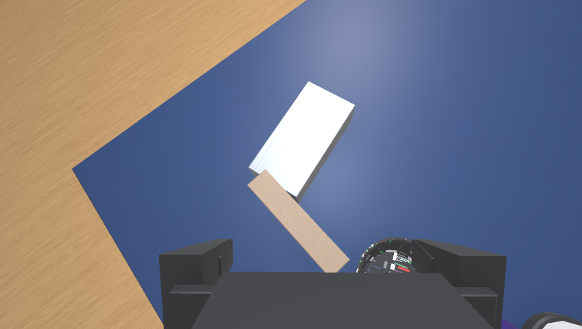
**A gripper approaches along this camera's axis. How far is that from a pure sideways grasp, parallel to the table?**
~72°

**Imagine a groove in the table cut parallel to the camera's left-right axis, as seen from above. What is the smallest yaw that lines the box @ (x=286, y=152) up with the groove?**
~57°

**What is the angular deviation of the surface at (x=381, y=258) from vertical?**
~90°

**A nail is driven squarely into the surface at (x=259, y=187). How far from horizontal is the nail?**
~90°

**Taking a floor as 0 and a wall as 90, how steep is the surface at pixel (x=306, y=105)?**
~0°

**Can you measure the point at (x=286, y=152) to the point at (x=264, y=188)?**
~133 millimetres

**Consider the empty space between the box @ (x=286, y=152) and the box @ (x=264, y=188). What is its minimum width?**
~5 millimetres

